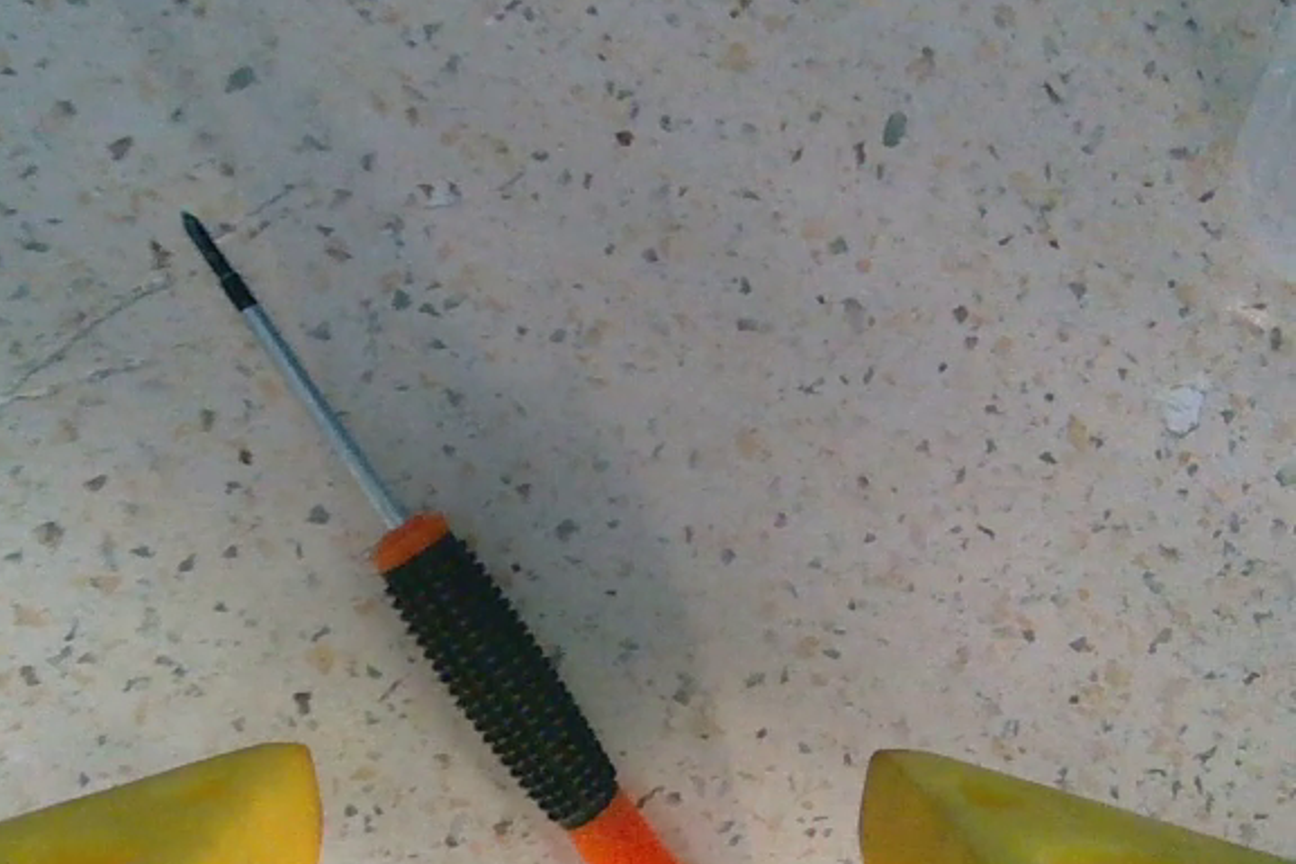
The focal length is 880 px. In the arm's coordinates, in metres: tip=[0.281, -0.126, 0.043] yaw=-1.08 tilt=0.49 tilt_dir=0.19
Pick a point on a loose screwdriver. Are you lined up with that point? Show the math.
Loose screwdriver: pixel (498, 685)
Where the gripper would land: (561, 732)
Error right in the picture ~ -0.008 m
Error up in the picture ~ 0.006 m
Picture right, in the arm's axes = (cos(yaw), sin(yaw)) = (cos(-1.08), sin(-1.08)) = (0.471, -0.882)
Picture up, in the arm's axes = (-sin(yaw), cos(yaw)) = (0.882, 0.471)
Move = error right * picture right + error up * picture up = -0.008 * (0.471, -0.882) + 0.006 * (0.882, 0.471) = (0.002, 0.010) m
Goal = tip + move = (0.281, -0.126) + (0.002, 0.010) = (0.283, -0.116) m
Length of the move = sqrt(0.002**2 + 0.010**2) = 0.010 m
Lined up (within 0.02 m)? 0.010 < 0.02, so yes
